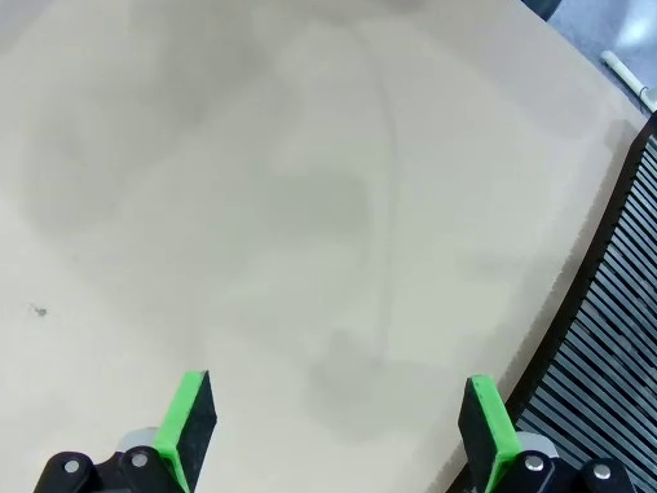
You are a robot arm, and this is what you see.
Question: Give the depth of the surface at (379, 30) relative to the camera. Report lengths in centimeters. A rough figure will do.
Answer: 31 cm.

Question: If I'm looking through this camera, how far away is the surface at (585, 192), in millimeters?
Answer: 309 mm.

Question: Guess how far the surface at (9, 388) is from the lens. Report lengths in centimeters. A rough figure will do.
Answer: 23 cm.

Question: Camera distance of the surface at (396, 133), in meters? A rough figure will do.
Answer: 0.29 m.

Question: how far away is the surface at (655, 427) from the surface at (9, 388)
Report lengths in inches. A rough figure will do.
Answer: 17 in.

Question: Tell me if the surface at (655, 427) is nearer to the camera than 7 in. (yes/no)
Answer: No.

